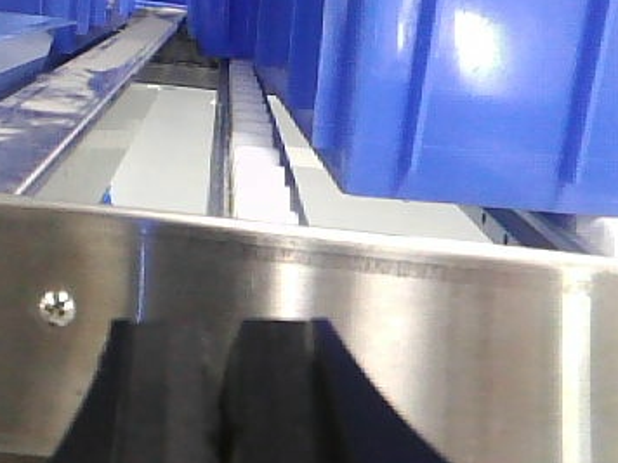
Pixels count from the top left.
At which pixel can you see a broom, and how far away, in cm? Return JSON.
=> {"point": null, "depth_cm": null}
Along the viewing direction, how far away is the surface at 547,267 (cm)? Return JSON.
=> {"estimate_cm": 22.7}
From this vantage point, how far off is the rail at 441,313 (cm)? Return JSON.
=> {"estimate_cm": 22.5}
